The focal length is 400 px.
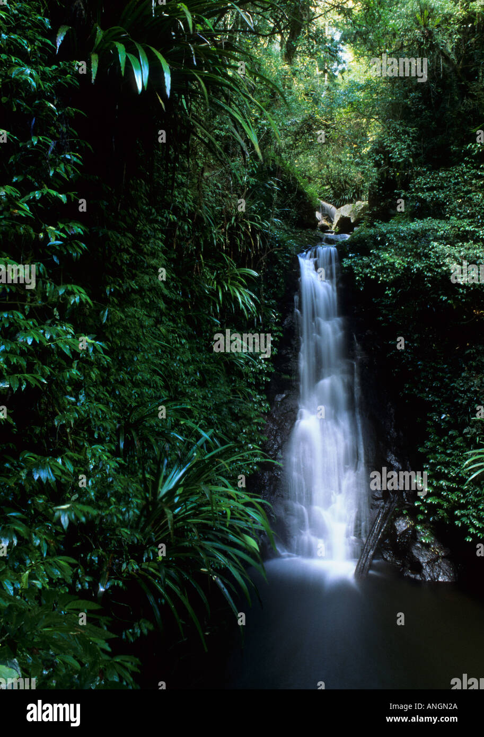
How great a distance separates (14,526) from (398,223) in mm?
6563

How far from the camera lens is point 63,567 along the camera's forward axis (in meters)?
1.79

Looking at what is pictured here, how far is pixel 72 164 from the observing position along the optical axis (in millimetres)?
2547

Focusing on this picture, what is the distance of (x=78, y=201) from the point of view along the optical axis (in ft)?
8.91

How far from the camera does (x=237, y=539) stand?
2592mm

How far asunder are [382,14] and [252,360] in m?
6.61

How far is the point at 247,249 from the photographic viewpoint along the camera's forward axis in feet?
17.8

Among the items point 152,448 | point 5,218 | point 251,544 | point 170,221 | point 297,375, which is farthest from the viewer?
point 297,375

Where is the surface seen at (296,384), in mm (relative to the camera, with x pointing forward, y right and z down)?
(6004, 807, 233)

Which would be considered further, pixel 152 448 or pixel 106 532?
pixel 152 448

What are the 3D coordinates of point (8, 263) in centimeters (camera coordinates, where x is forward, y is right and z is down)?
(194, -113, -50)

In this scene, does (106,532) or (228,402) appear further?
(228,402)

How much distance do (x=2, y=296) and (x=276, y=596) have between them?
349 cm

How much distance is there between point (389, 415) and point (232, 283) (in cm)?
300

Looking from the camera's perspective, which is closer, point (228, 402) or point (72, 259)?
point (72, 259)

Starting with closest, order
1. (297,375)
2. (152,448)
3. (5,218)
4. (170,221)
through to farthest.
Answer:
1. (5,218)
2. (152,448)
3. (170,221)
4. (297,375)

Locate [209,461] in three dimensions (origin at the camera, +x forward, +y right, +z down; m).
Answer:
(2.84, -0.23, 0.66)

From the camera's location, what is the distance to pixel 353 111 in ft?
26.9

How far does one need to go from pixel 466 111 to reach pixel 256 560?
7.52m

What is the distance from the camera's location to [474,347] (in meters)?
5.24

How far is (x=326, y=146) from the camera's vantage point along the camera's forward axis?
8.16m

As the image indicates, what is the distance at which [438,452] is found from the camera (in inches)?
202

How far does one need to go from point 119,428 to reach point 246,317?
2.71 meters
